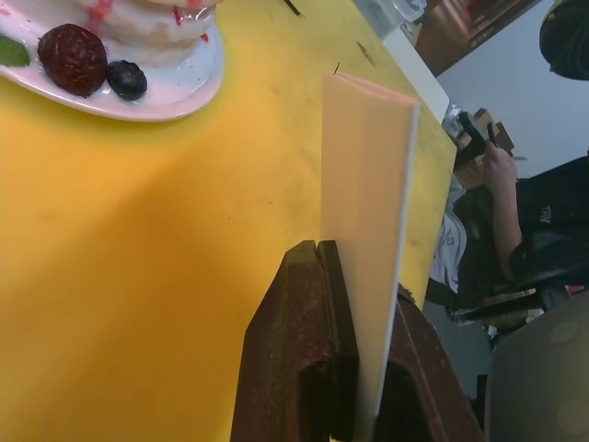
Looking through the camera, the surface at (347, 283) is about 6.5 cm away.
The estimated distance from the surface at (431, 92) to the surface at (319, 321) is 91.1 cm.
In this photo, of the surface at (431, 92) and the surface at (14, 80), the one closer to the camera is the surface at (14, 80).
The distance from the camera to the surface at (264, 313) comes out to 6.7 cm.
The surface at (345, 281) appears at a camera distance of 6.6 cm.
